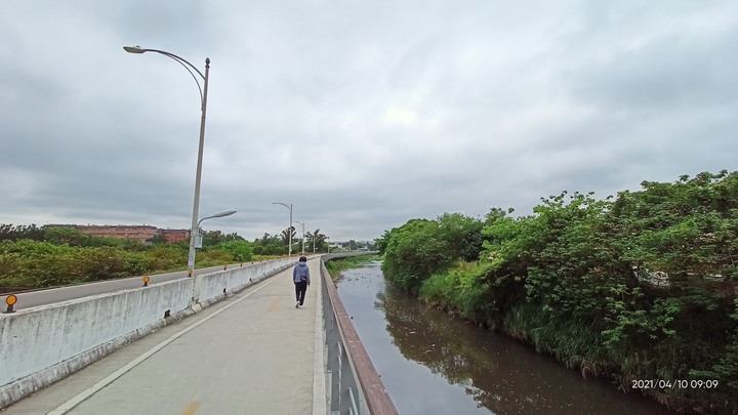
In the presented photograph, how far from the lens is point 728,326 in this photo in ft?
28.1

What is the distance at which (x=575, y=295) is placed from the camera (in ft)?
39.6

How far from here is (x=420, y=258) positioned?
29844mm

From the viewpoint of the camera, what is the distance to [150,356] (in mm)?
7316

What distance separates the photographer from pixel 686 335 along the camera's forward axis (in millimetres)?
9055

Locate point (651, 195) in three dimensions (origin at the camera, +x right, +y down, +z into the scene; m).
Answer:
(7.80, -0.34, 11.37)

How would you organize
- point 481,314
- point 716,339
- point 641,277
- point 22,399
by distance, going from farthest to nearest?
1. point 481,314
2. point 641,277
3. point 716,339
4. point 22,399

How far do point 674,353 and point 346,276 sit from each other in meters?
45.2

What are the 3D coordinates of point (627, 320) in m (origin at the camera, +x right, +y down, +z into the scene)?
(5.90, 2.57, 9.39)

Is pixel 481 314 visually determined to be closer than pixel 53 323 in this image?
No

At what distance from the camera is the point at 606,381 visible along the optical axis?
35.6 feet

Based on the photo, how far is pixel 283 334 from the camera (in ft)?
31.2

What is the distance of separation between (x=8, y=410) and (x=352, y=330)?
4.04 meters

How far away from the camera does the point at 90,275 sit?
2783cm

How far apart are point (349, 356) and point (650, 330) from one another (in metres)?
9.42

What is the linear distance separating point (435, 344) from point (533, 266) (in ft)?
15.9

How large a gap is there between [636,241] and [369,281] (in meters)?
36.2

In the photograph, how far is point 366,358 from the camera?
3117 millimetres

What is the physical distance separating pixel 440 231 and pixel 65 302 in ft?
84.4

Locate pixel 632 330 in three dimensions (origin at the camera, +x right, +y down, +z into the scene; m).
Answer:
(6.47, 3.01, 10.09)

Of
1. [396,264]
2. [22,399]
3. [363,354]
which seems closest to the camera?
[363,354]

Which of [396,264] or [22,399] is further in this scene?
[396,264]

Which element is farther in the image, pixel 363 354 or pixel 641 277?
pixel 641 277
